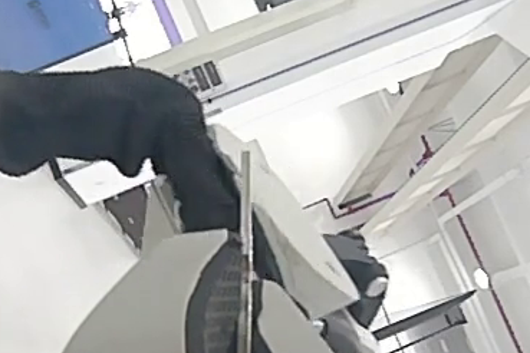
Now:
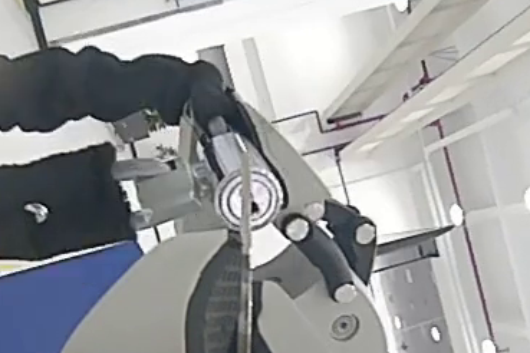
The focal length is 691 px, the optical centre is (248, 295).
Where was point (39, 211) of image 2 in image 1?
moved
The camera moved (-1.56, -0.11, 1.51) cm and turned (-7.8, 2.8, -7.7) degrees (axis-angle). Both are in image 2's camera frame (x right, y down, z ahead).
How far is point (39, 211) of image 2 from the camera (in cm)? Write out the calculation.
Same point in image 1: it moved, so can't triangulate
Depth ≈ 19.4 cm
